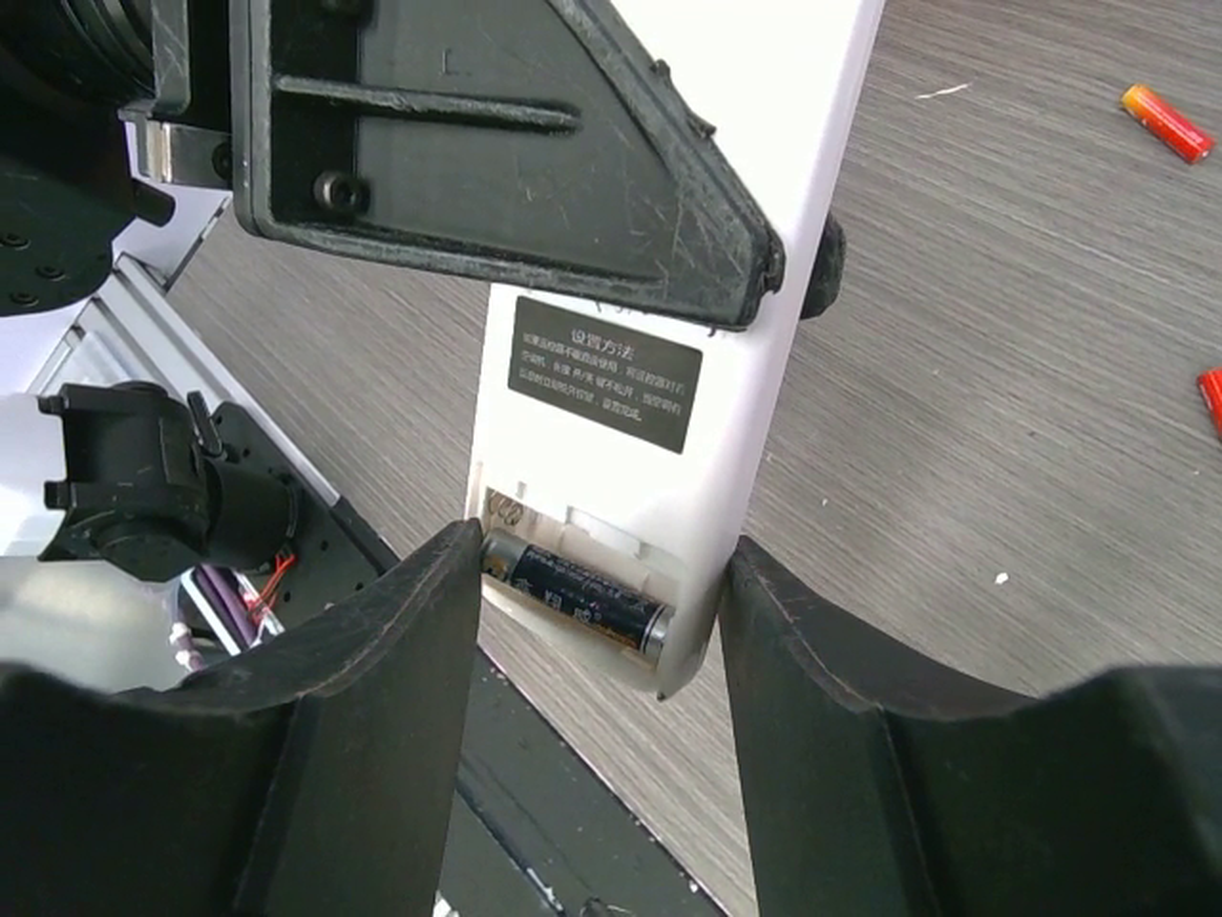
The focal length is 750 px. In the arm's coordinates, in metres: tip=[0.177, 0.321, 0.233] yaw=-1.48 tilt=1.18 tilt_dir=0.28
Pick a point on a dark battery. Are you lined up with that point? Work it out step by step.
Dark battery: pixel (625, 616)
Going straight down, the gripper lands at: (600, 547)
Offset right in the image ≈ 0.013 m
Offset up in the image ≈ -0.014 m
Image right, in the arm's axes = (cos(yaw), sin(yaw)) = (cos(-1.48), sin(-1.48)) = (0.091, -0.996)
Image up, in the arm's axes = (-sin(yaw), cos(yaw)) = (0.996, 0.091)
Move = offset right × image right + offset up × image up = 0.013 × (0.091, -0.996) + (-0.014) × (0.996, 0.091) = (-0.013, -0.014) m
Target = tip + move = (0.177, 0.321) + (-0.013, -0.014) = (0.164, 0.307) m
Distance to move = √((-0.013)² + (-0.014)²) = 0.019 m
Lined up (within 0.02 m)? 0.019 < 0.02, so yes
